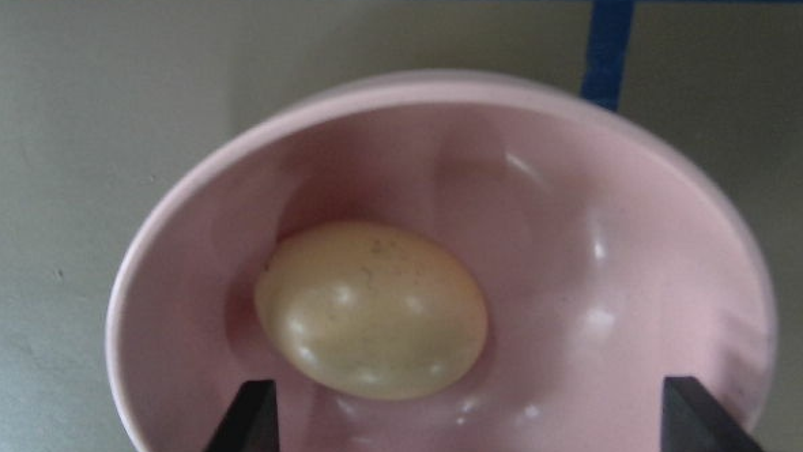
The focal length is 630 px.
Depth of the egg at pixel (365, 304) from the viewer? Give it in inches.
About 5.8 inches from the camera.
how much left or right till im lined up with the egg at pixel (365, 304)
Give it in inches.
Best guess: 1.0 inches to the left.
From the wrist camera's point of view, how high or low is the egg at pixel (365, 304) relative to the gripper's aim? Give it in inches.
You need 1.1 inches up.
